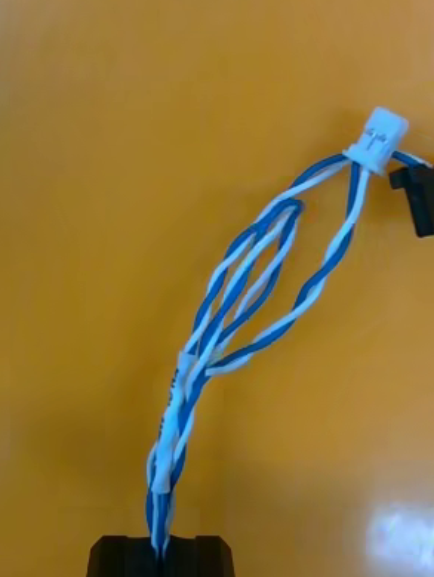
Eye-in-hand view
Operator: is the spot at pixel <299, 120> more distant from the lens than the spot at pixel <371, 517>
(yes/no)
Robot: No.
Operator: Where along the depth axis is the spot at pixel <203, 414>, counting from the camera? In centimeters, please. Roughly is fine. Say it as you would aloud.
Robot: Twelve centimetres.
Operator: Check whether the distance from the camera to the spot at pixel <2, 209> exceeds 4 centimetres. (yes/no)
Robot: Yes.
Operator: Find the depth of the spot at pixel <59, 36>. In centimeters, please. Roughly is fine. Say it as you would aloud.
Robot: Nine centimetres.
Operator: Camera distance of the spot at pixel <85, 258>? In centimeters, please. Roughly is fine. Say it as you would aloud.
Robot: Eleven centimetres.
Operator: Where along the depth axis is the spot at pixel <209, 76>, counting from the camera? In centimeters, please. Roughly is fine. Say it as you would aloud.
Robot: Ten centimetres.
